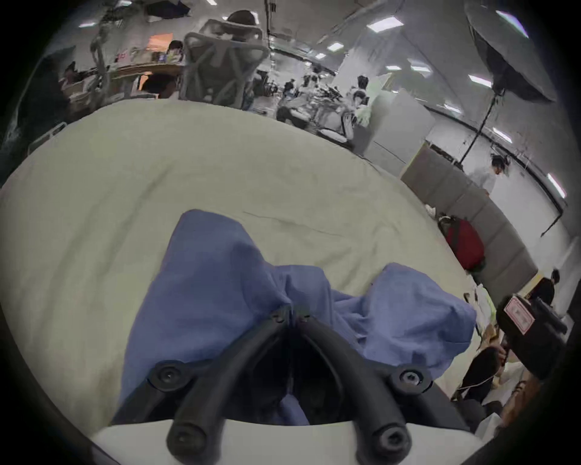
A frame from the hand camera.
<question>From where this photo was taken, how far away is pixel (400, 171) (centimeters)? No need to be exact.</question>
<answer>About 291 cm</answer>
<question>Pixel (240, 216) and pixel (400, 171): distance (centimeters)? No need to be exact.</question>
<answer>About 375 cm</answer>
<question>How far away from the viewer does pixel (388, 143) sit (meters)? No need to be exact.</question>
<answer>About 2.59 m</answer>
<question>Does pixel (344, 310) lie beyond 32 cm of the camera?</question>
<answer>No</answer>
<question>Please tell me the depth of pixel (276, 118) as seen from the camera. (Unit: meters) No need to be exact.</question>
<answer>About 3.04 m</answer>
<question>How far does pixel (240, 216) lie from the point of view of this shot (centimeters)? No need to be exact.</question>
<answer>About 21 cm</answer>
